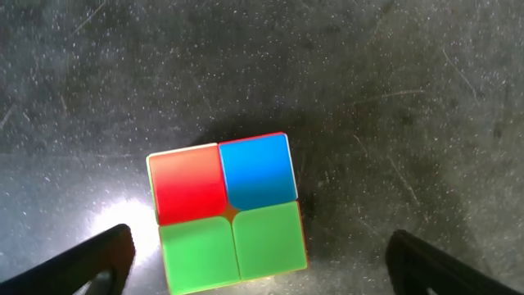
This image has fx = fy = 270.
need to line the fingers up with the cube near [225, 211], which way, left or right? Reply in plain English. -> Looks like left.
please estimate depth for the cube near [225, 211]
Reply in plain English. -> Looks like 9.6 cm.
